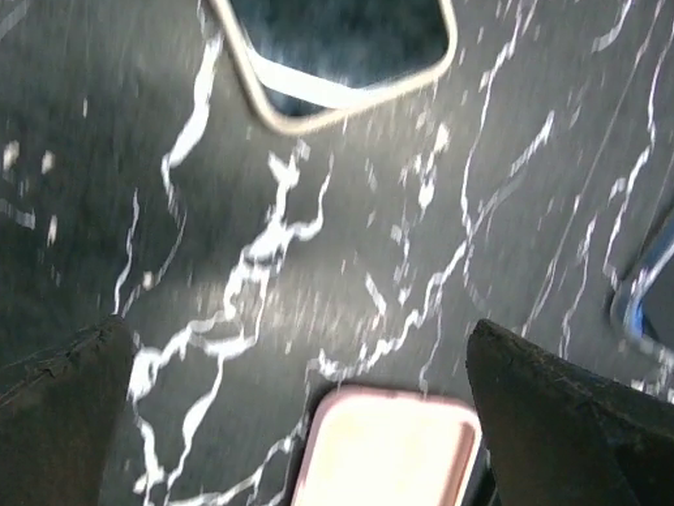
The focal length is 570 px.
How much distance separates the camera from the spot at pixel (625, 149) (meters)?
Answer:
0.243 m
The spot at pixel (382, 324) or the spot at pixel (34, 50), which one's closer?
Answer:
the spot at pixel (34, 50)
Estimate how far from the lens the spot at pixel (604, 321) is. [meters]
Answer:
0.263 m
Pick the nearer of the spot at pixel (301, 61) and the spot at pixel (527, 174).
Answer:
the spot at pixel (301, 61)
